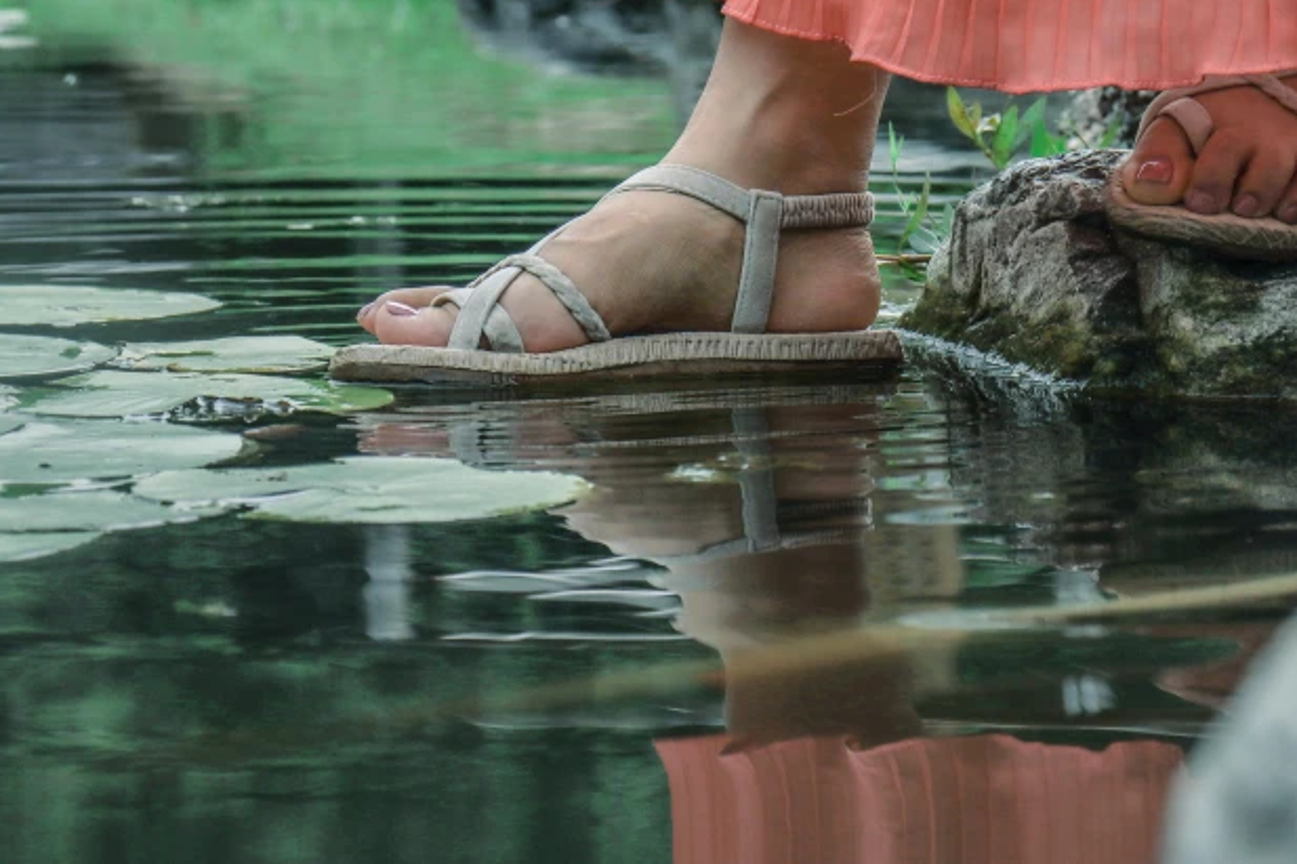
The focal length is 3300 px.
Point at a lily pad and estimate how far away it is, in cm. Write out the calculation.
Pixel: (366, 490)
Endpoints: (135, 490), (585, 490)
Size in pixels = 585 − 135 = 450 px
True size ≈ 17.3 cm
Distance from the camera = focal length × true size ÷ size in pixels = 3300 × 17.3 ÷ 450 = 126.9 cm
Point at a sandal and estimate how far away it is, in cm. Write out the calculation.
Pixel: (642, 354)
Endpoints: (331, 366), (869, 223)
Size in pixels = √((869 − 331)² + (366 − 223)²) = 557 px
True size ≈ 25.7 cm
Distance from the camera = focal length × true size ÷ size in pixels = 3300 × 25.7 ÷ 557 = 152.3 cm
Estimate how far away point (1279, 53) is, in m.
1.423
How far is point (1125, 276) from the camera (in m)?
1.535
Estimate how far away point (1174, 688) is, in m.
1.047
